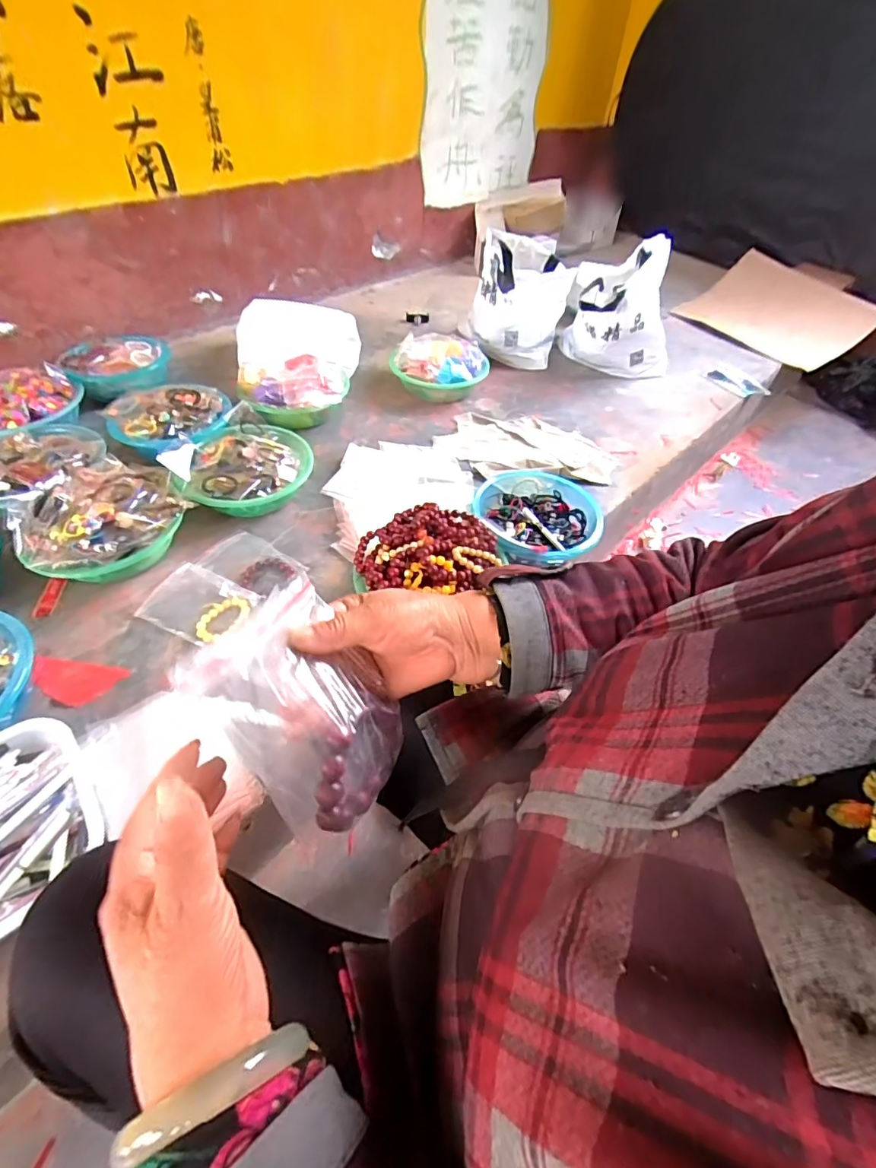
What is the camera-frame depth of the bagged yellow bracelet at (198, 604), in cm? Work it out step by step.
Opposite edges: (134, 613), (261, 599)
Physical size parallel to the image plane ~ 19.6 cm
Size in the image = sqrt((261 - 134)**2 + (613 - 599)**2) = 128 px
Focal length ~ 500 px
Depth = focal length * physical size / size in the image = 500 * 19.6 / 128 = 76.6 cm
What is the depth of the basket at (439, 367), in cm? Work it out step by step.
Opposite edges: (389, 366), (490, 366)
Physical size parallel to the image plane ~ 24.4 cm
Size in the image = 490 - 389 = 101 px
Depth = focal length * physical size / size in the image = 500 * 24.4 / 101 = 120.8 cm
